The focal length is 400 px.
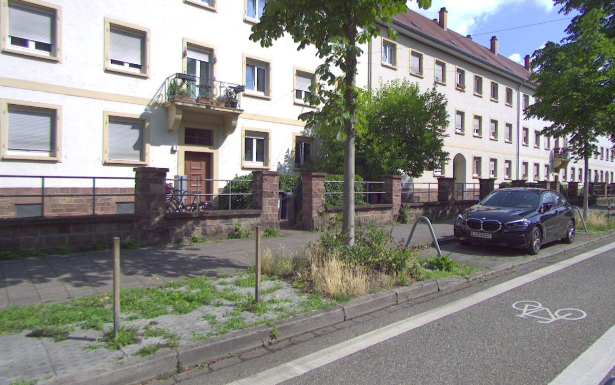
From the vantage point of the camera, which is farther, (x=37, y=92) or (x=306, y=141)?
(x=306, y=141)

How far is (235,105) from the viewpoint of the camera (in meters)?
16.0

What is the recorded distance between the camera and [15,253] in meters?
6.65

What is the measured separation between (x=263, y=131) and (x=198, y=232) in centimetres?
901

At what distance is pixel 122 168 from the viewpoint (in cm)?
1345

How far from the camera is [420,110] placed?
16.9 m

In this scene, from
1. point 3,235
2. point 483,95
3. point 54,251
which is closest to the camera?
point 3,235

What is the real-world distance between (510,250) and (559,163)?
3698 cm

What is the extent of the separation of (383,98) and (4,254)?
15.2m

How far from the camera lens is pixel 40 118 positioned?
12005mm

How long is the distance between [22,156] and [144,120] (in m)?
3.77

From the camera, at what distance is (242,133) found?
16423 mm

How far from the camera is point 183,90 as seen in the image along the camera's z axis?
14.1 meters

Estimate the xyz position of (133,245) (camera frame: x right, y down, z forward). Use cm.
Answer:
(-346, 101, 785)

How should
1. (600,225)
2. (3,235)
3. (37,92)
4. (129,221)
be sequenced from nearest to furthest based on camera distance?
(3,235) < (129,221) < (37,92) < (600,225)

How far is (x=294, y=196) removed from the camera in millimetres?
11769

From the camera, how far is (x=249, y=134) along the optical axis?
16828 mm

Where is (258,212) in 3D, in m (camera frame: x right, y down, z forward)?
(-1.21, 0.47, 9.79)

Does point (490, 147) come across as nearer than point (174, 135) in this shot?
No

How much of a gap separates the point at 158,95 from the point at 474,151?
2323 cm

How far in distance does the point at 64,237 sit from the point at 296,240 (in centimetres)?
475

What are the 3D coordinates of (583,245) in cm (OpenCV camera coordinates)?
(724, 133, 1047)

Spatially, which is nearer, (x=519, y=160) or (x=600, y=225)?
(x=600, y=225)
